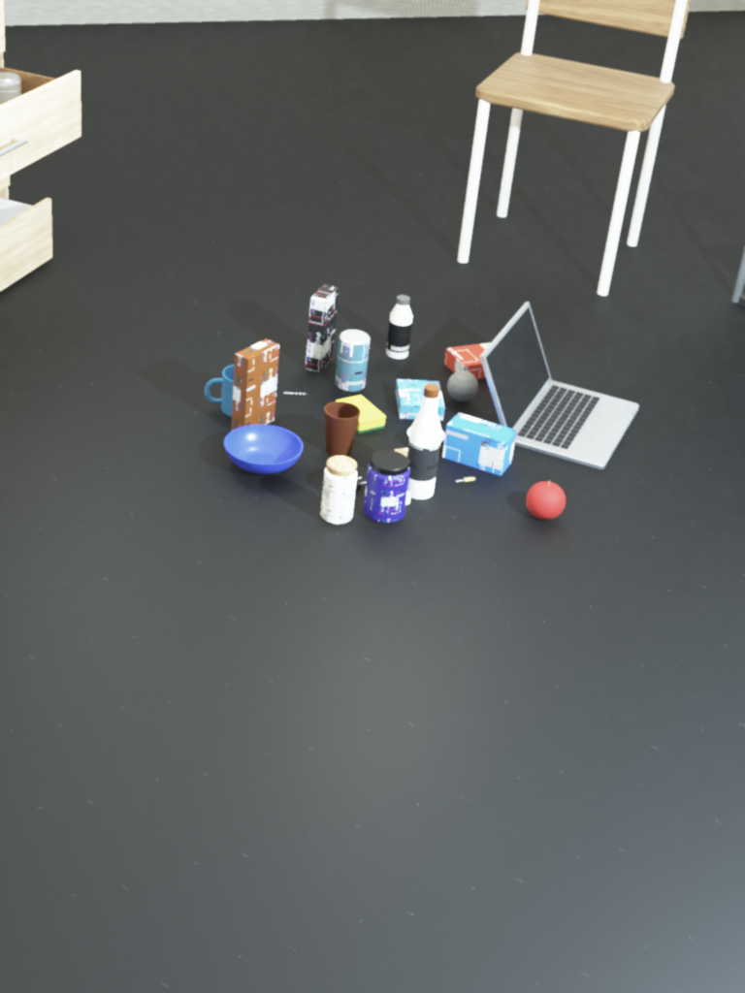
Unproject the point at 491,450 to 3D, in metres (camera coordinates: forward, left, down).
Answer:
(2.937, -0.238, -0.092)

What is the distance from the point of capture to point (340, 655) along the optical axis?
7.931ft

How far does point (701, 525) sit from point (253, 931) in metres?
1.348

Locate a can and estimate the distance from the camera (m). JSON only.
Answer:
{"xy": [352, 360], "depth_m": 3.150}

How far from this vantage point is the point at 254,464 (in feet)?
9.241

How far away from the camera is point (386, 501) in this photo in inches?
107.61

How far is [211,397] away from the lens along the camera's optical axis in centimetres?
305.4

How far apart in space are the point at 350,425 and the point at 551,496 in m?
0.426

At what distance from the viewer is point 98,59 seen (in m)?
5.069

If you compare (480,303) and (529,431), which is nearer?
(529,431)

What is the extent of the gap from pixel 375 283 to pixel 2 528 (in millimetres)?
1394

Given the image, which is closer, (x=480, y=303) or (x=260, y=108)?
(x=480, y=303)

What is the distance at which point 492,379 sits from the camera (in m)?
3.021

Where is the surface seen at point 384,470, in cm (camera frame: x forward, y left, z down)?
(270.3, -2.2, -4.7)

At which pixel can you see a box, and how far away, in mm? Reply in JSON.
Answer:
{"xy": [479, 443], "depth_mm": 2941}

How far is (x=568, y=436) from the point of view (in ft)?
10.148

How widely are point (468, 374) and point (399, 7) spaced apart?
3242 mm

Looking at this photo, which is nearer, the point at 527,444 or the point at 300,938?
the point at 300,938

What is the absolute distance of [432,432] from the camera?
2777 mm
